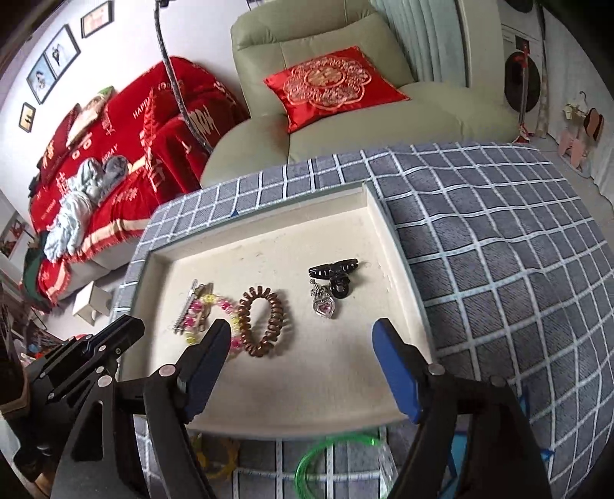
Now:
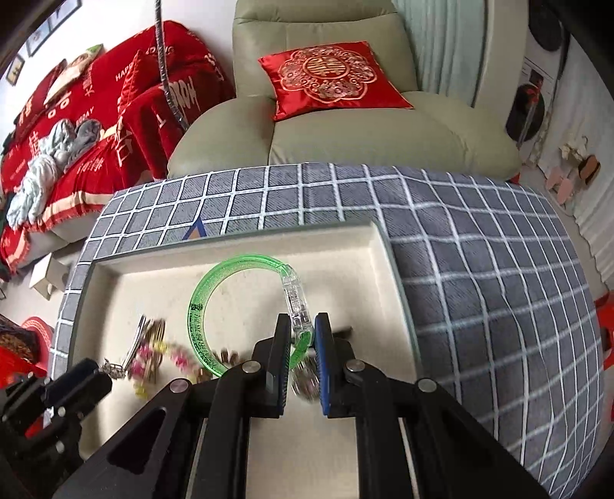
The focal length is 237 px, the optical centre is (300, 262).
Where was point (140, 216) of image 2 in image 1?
[184, 219]
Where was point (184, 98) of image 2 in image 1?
[203, 125]
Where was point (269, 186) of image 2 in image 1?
[288, 179]
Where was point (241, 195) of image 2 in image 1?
[266, 190]
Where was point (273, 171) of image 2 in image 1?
[289, 167]
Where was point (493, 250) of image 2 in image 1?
[480, 194]
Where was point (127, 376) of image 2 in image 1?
[180, 331]
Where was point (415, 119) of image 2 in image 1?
[412, 108]
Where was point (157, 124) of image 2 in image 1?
[184, 151]
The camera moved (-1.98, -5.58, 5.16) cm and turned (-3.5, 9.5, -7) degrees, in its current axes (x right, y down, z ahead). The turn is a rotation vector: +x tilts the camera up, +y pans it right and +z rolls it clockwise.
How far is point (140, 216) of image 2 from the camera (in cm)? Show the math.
In image 1: (184, 219)
Lens distortion: too large to triangulate
Depth by eye ≈ 26.0 cm
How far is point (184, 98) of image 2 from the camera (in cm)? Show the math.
In image 1: (203, 125)
Lens distortion: too large to triangulate
Depth by eye ≈ 66.6 cm
